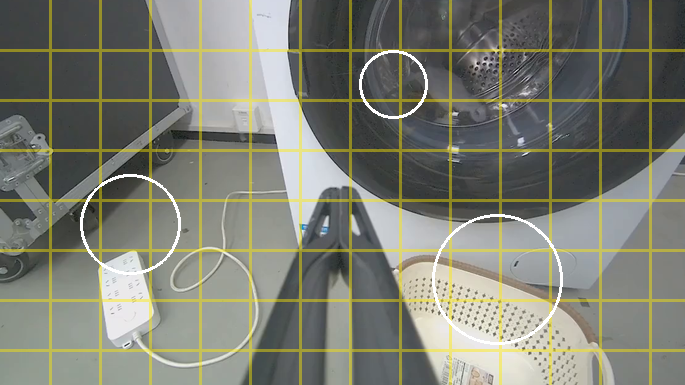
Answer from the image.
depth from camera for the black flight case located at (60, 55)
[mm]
674 mm
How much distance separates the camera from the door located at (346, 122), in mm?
442 mm
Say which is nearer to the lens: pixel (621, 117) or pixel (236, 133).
pixel (621, 117)
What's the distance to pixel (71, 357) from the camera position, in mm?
596 mm
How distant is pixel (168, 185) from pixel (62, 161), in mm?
341 mm
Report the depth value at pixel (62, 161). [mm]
714 mm
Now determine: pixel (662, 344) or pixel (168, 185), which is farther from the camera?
pixel (168, 185)
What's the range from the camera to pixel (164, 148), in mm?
1127 mm
